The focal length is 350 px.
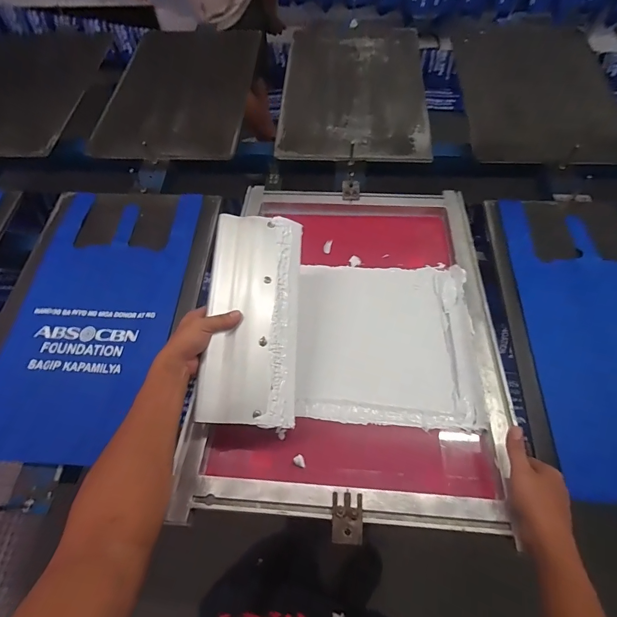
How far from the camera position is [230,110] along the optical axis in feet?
3.32

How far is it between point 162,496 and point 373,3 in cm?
248.7

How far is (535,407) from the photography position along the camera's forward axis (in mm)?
604

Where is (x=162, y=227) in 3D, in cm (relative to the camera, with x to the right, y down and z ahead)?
(-33.9, -18.8, 82.4)

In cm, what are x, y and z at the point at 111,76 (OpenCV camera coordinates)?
(-61.8, -72.7, 110.8)

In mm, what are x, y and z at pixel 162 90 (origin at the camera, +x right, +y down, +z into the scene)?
(-427, -640, 1037)

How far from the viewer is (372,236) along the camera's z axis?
2.490 ft

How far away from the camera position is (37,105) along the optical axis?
106.2cm

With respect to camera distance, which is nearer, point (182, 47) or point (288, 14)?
point (182, 47)

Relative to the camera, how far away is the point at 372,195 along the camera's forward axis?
806 mm

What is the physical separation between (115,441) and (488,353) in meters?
0.55

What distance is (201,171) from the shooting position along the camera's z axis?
3.218 feet

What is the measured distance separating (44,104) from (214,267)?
981 millimetres

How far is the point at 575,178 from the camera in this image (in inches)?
33.44

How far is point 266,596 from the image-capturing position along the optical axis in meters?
0.54

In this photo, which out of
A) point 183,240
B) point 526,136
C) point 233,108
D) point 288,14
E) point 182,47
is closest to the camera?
point 183,240

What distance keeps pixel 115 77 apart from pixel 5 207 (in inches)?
22.58

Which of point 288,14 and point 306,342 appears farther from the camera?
point 288,14

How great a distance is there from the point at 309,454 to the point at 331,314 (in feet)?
0.82

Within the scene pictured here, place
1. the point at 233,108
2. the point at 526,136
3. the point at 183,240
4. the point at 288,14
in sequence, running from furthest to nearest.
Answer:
the point at 288,14 > the point at 233,108 > the point at 526,136 > the point at 183,240

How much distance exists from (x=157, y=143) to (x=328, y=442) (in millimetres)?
873

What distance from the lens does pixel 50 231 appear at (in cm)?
82.6

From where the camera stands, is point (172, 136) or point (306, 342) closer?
point (306, 342)
